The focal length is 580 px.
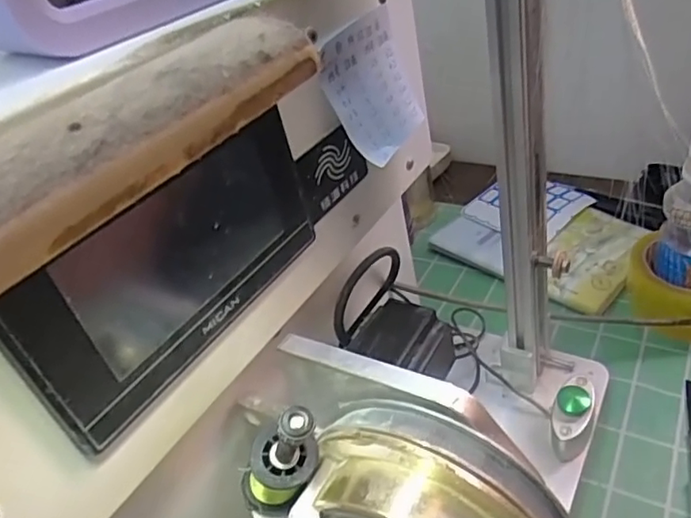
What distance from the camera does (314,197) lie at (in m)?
0.314

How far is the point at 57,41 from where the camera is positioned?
0.711ft

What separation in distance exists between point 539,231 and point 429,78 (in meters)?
0.401

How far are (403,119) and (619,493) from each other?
0.297 meters

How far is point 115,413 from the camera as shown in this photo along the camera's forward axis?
23.9cm

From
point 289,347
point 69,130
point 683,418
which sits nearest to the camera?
point 69,130

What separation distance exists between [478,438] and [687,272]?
33.6cm

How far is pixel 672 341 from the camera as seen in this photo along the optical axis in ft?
1.538

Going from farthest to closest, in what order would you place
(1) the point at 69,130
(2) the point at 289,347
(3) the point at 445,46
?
(3) the point at 445,46
(2) the point at 289,347
(1) the point at 69,130

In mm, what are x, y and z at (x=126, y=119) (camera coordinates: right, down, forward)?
(-38, -25, 110)

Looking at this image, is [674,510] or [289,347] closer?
[289,347]

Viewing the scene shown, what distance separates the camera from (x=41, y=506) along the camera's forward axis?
0.227 metres

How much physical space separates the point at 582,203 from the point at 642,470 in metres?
0.313

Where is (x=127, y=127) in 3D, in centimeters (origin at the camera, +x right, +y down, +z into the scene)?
(-3.7, -2.4, 10.9)

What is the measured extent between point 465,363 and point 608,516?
152 millimetres

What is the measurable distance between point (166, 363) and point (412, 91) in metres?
0.217

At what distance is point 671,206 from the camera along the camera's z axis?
441 mm

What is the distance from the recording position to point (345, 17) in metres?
0.305

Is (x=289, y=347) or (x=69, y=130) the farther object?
(x=289, y=347)

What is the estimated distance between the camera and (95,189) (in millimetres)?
103

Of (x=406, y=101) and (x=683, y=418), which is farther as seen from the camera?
(x=683, y=418)

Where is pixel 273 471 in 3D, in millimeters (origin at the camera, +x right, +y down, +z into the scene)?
(-26, 85, 250)

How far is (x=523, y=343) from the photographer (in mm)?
437
